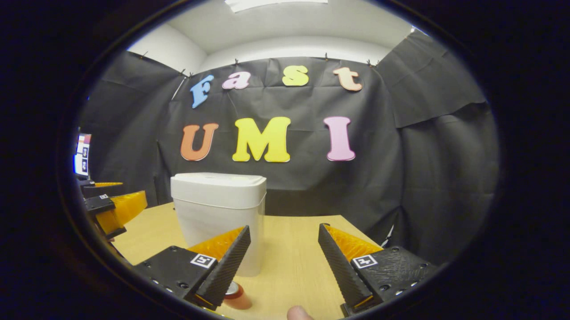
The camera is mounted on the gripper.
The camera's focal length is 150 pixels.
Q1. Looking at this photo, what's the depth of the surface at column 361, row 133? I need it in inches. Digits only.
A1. 29.0

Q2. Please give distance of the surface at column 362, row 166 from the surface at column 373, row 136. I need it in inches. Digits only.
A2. 8.9

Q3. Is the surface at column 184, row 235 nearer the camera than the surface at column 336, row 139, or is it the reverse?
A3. surface at column 184, row 235

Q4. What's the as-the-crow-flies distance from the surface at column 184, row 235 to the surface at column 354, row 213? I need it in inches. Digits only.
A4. 32.8

